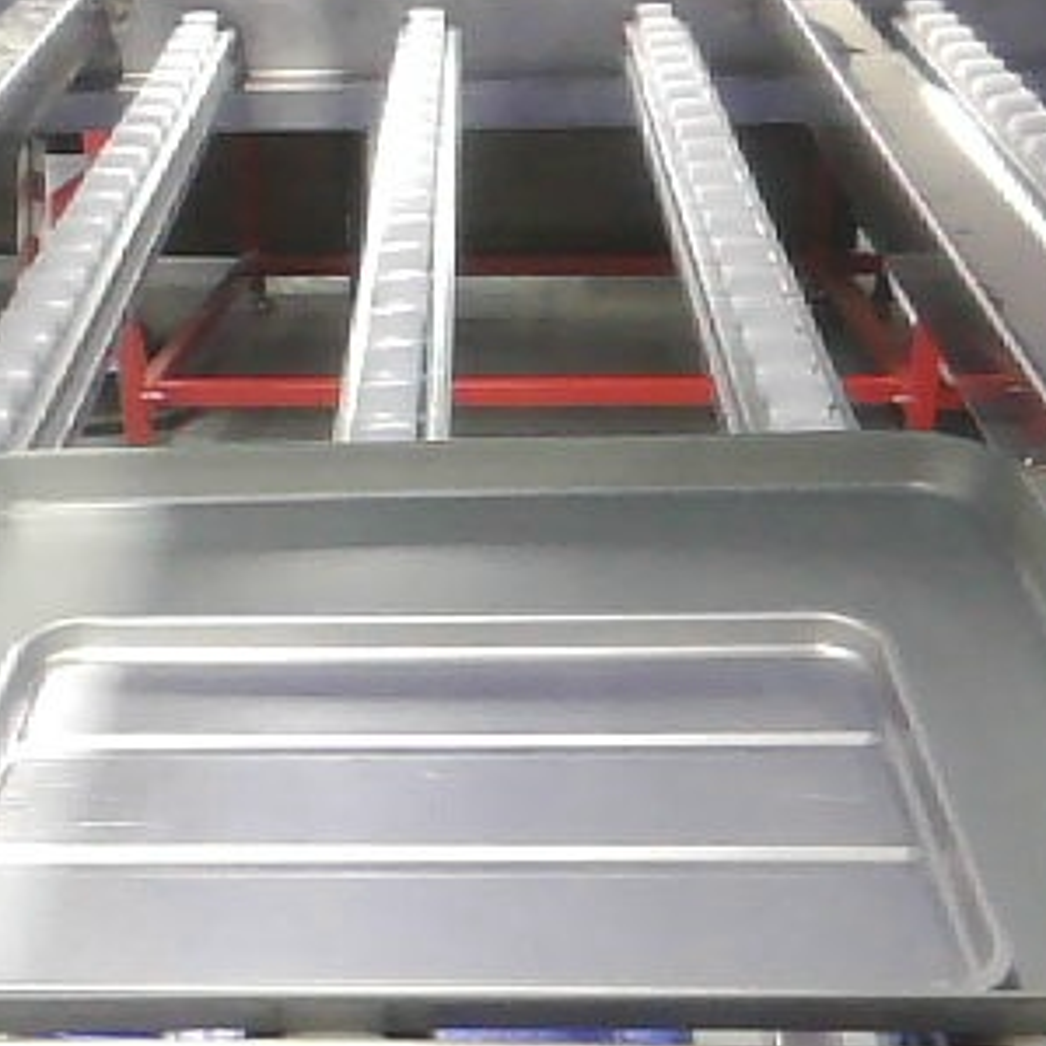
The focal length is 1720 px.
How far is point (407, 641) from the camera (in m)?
0.471
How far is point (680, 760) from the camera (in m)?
0.426
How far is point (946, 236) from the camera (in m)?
0.696
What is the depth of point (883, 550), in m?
0.514
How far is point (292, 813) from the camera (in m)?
0.413
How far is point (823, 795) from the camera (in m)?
0.410
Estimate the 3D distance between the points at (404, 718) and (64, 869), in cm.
9.7
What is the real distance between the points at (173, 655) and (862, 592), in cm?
19.7
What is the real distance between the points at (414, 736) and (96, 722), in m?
0.083
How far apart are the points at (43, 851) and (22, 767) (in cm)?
3.4
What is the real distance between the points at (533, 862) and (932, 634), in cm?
15.0
